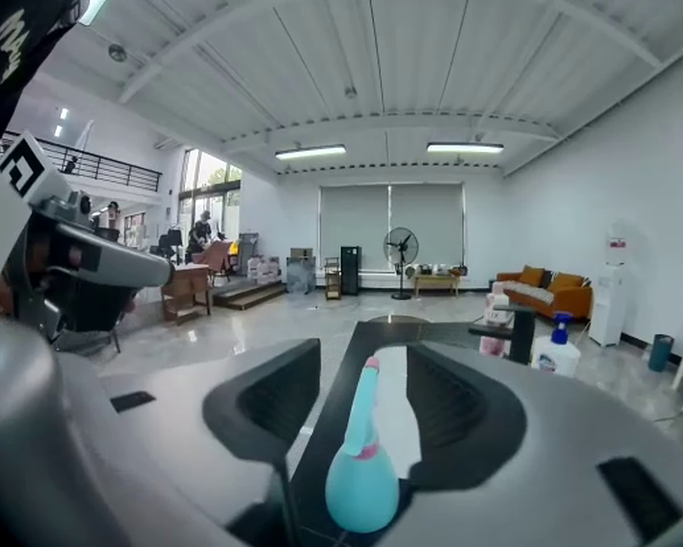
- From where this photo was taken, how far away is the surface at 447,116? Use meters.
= 1.91
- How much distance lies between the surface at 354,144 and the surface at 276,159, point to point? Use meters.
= 1.77
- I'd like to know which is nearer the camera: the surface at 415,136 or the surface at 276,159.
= surface at 415,136
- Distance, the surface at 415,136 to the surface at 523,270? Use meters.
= 3.15
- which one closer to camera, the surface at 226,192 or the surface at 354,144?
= surface at 354,144
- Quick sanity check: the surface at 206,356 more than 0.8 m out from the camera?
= Yes.
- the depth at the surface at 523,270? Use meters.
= 2.85
